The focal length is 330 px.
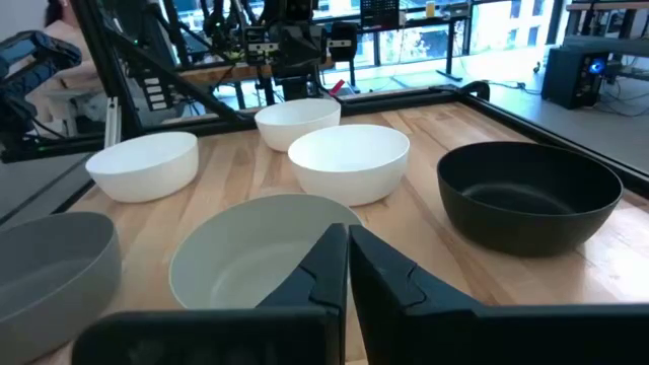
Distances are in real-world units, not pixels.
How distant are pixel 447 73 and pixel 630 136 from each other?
7.496 ft

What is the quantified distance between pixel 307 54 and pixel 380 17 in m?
3.58

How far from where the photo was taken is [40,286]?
334 mm

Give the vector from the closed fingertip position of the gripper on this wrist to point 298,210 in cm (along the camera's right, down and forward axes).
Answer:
(-3.5, 1.1, 22.7)

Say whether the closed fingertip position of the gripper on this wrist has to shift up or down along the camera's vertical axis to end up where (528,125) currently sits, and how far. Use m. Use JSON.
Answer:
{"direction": "up", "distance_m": 0.111}

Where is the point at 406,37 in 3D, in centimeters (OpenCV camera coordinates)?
(112.8, -194.1, 441.9)

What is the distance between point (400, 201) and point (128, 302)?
12.23 inches

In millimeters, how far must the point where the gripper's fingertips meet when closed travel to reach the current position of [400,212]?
293

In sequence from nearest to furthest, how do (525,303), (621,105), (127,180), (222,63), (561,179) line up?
(525,303), (561,179), (127,180), (222,63), (621,105)

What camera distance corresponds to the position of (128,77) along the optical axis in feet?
2.25

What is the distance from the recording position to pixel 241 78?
1714 mm

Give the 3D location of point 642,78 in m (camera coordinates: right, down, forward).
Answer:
(2.793, -0.892, 2.848)

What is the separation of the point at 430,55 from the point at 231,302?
16.035 feet

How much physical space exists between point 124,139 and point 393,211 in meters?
0.60

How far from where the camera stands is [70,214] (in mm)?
344

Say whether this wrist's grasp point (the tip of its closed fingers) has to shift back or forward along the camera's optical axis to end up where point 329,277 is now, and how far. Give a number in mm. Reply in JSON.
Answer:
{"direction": "back", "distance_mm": 40}

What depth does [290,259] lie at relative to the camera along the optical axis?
1.092 feet

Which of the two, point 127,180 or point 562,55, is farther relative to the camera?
point 562,55

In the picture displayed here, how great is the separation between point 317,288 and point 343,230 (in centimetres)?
3.5

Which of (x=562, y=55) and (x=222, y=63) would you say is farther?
(x=562, y=55)

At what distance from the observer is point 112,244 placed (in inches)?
11.35

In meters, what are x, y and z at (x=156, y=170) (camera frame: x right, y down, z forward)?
(-0.229, -0.014, 0.453)

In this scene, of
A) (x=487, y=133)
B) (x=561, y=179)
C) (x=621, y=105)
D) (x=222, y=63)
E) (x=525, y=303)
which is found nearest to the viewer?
(x=525, y=303)

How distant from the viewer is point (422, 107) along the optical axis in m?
0.74

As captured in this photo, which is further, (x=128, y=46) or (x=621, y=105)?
(x=621, y=105)

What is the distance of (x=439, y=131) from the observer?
0.60 m

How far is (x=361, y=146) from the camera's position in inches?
19.96
